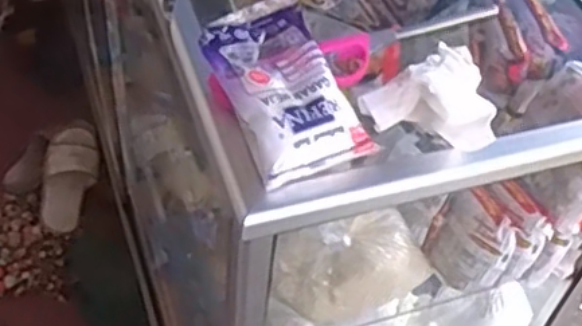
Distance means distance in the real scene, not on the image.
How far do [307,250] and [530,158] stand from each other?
0.20m

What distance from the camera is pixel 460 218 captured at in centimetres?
73.0

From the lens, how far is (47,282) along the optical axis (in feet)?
4.99

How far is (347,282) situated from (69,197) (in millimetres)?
1072

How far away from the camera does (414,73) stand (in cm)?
59.1

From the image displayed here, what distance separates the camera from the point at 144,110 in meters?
1.45

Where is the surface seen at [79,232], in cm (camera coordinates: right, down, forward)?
(-40.9, 13.5, 158.8)

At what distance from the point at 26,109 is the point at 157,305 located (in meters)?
0.62

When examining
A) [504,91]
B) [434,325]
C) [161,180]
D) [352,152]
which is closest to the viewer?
[352,152]

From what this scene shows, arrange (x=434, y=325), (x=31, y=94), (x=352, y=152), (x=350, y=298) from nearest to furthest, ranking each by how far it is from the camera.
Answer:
(x=352, y=152) < (x=350, y=298) < (x=434, y=325) < (x=31, y=94)

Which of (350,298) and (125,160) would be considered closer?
(350,298)

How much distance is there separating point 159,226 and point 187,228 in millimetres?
69

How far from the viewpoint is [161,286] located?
1.43 m

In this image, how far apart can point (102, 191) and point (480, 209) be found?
1.06 meters

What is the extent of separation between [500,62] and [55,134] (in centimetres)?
113.0

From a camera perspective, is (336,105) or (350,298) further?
(350,298)

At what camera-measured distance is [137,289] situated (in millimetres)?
1492

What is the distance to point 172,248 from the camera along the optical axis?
142.7 cm

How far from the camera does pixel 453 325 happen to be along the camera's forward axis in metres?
0.88

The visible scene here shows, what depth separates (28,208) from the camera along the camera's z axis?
1.60 metres

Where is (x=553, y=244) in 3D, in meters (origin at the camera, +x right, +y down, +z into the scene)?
(0.236, 0.074, 0.729)

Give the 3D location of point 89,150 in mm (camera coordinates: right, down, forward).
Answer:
(-405, -24, 1646)
